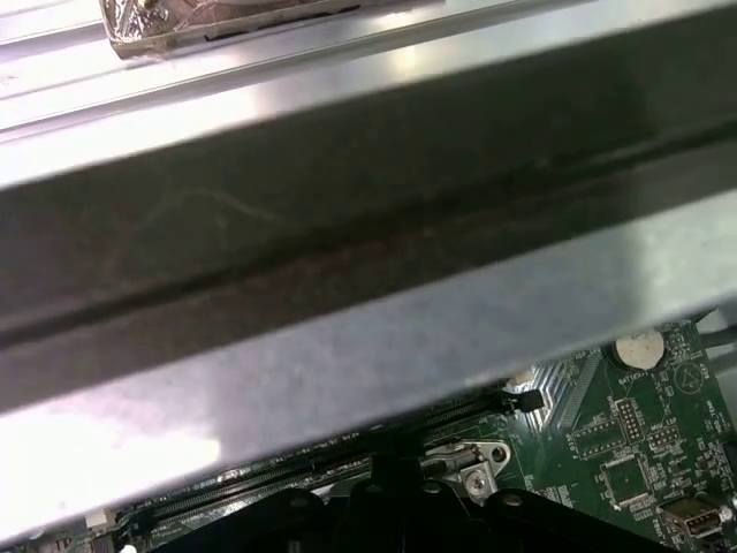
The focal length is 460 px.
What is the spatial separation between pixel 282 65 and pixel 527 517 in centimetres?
20.2

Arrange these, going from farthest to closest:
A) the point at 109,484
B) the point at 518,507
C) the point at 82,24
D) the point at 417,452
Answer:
the point at 82,24 → the point at 417,452 → the point at 518,507 → the point at 109,484

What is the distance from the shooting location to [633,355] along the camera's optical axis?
178mm

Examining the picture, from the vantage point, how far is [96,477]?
6.4cm

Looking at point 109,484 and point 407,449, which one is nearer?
point 109,484

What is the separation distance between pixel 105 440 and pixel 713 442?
0.218 meters

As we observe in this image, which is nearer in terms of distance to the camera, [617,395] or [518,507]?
[518,507]

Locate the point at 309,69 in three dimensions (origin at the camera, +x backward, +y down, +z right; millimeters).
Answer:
(-208, -98, -27)

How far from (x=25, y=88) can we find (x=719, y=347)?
1.092 feet

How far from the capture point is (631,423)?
18.1 centimetres

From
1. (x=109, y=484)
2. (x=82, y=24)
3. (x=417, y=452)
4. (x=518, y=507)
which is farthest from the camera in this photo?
(x=82, y=24)

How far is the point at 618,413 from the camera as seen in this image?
0.181 meters

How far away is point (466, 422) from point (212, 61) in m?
0.194

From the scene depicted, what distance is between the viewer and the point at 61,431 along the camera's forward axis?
0.065m

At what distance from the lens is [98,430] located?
65mm

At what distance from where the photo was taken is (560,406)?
18.0 centimetres

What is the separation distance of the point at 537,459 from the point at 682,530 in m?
0.064

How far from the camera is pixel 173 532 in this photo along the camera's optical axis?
0.535 feet

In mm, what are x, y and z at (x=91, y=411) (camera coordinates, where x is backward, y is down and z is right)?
(-66, 19, -40)

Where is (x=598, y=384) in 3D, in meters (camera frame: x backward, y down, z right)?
(-0.182, 0.041, 0.093)

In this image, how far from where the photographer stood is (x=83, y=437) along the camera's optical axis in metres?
0.065

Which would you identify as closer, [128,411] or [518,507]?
[128,411]
